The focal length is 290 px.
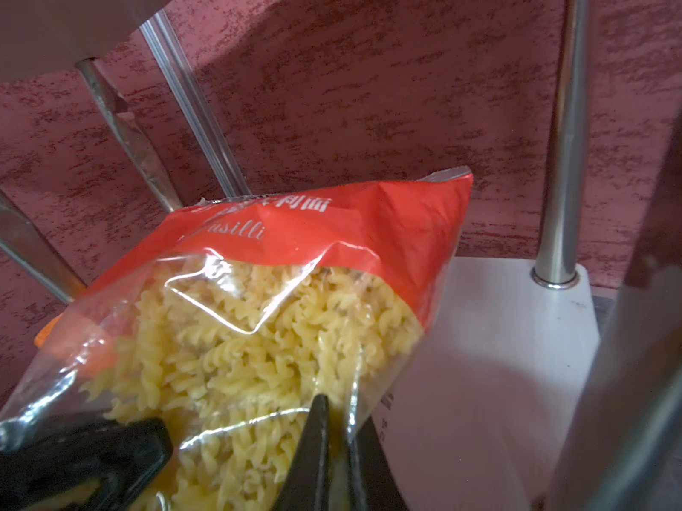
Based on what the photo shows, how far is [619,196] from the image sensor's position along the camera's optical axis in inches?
9.91

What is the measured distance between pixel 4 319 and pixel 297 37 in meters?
0.498

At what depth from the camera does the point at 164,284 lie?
9.5cm

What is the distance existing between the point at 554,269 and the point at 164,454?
0.253m

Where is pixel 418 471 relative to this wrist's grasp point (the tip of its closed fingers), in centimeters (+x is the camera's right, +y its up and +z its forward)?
(4.5, -6.1, 6.3)

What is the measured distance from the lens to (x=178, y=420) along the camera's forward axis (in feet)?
0.302

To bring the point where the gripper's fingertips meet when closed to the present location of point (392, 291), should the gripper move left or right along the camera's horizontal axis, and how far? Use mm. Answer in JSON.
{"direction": "right", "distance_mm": 19}

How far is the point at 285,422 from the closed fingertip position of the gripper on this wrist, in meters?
0.015

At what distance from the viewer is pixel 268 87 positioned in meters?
0.397

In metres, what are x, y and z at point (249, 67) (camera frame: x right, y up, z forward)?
(-0.129, 0.249, 0.396)

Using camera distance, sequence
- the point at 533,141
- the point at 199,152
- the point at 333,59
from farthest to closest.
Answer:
1. the point at 199,152
2. the point at 333,59
3. the point at 533,141

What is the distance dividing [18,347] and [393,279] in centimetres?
54.0

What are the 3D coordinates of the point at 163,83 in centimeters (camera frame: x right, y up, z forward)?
(-30.2, 27.3, 47.1)

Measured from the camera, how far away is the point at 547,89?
0.236 metres

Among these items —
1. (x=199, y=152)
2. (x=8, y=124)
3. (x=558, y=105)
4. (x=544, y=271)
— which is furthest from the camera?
(x=199, y=152)

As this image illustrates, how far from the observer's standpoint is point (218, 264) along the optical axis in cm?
9.5

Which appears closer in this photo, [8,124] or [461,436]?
[461,436]

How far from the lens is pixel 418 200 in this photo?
0.120 meters

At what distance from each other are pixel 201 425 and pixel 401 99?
0.317m

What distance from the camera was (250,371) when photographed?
0.296 feet

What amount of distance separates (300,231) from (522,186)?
0.920 ft

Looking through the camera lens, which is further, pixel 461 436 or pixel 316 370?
pixel 461 436

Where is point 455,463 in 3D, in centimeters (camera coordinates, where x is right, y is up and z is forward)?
(6.0, -10.3, 15.7)

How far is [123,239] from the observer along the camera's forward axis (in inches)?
17.75

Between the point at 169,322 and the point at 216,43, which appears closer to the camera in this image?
the point at 169,322

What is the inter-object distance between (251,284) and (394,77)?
28.5cm

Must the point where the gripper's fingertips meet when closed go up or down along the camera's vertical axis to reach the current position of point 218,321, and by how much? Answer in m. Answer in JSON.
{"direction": "up", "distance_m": 0.028}
